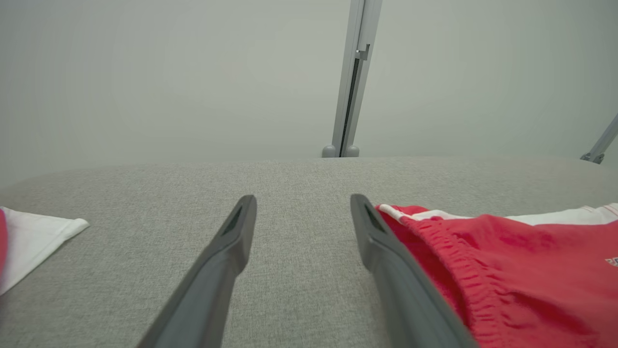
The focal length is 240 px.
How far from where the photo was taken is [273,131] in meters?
0.65

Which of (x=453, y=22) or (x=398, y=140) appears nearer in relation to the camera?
(x=453, y=22)

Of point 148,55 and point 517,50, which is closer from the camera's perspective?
point 148,55

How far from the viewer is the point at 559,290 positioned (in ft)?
0.47

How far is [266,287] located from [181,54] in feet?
1.84

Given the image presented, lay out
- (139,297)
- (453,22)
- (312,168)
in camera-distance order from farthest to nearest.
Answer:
(453,22)
(312,168)
(139,297)

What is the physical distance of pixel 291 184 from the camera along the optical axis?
293mm

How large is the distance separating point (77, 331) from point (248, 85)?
1.803 feet

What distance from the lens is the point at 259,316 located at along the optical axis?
0.504ft

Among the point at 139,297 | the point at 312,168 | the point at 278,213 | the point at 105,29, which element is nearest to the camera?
the point at 139,297

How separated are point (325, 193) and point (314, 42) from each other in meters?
0.43

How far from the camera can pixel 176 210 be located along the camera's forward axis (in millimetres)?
237

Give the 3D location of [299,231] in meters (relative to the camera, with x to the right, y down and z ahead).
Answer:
(-0.009, 0.043, 0.219)

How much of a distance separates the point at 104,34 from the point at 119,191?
435 millimetres

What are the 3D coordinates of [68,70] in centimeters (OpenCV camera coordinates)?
(-53.0, -25.4, 49.0)

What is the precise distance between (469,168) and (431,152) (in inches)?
17.05

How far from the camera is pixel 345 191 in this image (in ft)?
0.93

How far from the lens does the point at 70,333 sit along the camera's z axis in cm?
13.7

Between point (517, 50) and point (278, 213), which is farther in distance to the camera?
point (517, 50)

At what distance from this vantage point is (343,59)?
57.5cm

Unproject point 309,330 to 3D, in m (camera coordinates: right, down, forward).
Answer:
(0.000, 0.091, 0.148)

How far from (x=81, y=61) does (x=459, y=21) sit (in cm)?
86.9

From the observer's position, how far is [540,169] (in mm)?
385
